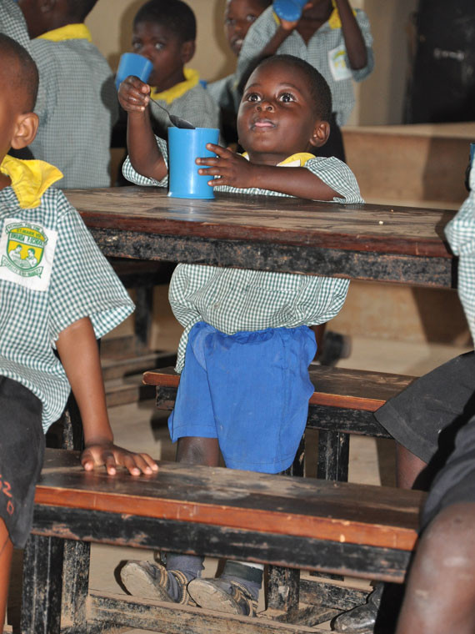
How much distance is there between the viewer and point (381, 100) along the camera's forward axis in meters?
12.4

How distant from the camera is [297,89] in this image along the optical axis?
14.1 feet

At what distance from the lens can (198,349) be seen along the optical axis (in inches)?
151

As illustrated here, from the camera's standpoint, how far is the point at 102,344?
7.66 metres

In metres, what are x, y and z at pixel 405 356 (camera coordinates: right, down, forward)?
(0.82, 0.19, 8.90)

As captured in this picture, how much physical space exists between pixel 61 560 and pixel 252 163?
3.53 feet

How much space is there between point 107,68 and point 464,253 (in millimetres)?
4656

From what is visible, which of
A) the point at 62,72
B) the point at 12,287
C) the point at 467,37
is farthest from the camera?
the point at 467,37

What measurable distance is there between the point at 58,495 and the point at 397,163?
796cm

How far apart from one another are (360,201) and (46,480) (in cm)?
149

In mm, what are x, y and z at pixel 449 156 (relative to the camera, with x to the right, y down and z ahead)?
(1180, -893, 10114)

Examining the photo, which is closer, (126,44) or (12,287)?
(12,287)

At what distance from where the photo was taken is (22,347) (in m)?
2.79

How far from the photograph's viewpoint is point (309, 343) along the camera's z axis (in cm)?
388

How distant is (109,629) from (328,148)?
3.20 m

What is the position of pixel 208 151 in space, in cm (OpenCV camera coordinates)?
(-6, -33, 365)

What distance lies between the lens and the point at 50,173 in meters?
2.91

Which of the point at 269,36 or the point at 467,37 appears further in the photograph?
the point at 467,37

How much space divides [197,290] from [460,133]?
6.94 meters

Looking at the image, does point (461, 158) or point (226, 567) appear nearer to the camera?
point (226, 567)

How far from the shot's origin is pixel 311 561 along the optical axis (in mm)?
2402

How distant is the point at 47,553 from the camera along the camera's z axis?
2812 millimetres

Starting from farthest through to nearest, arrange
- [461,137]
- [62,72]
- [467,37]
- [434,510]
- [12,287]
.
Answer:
[467,37] > [461,137] > [62,72] > [12,287] > [434,510]
